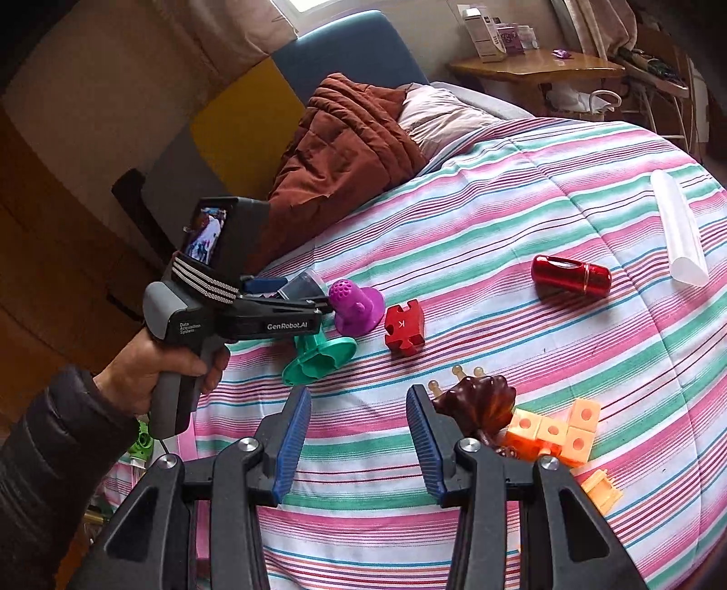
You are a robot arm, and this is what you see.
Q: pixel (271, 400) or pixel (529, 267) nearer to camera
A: Pixel (529, 267).
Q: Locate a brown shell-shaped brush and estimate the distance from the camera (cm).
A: (476, 403), 13.4 cm
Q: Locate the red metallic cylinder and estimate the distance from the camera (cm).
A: (571, 275), 16.9 cm
